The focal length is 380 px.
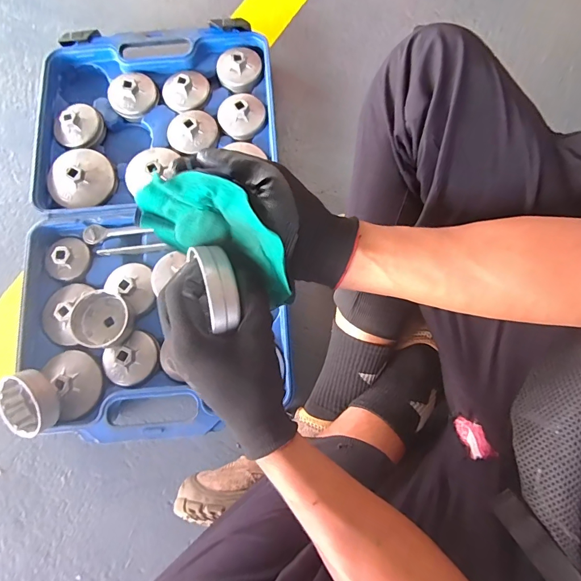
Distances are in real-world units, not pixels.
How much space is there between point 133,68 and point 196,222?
0.50 metres

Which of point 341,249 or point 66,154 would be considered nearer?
point 341,249

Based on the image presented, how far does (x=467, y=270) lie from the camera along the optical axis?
32.2 cm

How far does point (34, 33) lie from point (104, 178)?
38.4cm

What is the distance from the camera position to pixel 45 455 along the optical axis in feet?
1.74

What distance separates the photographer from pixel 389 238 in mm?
332

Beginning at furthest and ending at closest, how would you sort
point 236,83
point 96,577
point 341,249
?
point 236,83 → point 96,577 → point 341,249

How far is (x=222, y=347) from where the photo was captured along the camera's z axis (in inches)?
11.68

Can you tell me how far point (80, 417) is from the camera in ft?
1.69

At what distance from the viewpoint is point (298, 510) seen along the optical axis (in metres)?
0.30

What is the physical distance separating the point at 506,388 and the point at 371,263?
0.19 metres

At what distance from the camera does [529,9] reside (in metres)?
0.75

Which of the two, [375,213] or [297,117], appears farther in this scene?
[297,117]

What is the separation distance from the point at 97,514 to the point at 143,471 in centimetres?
7.9

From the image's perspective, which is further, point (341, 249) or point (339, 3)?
point (339, 3)

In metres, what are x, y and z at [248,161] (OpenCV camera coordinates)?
(-0.035, -0.107, 0.315)

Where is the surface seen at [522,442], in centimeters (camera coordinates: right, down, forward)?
(20.1, 13.2, 32.4)

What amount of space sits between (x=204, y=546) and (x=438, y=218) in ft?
1.20

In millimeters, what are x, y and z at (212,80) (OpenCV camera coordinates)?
(-134, -359, 654)

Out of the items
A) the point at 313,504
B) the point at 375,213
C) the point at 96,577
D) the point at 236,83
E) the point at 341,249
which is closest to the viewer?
the point at 313,504

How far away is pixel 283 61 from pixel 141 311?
510 mm

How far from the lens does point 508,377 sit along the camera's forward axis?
36.6 centimetres

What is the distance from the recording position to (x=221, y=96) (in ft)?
2.10
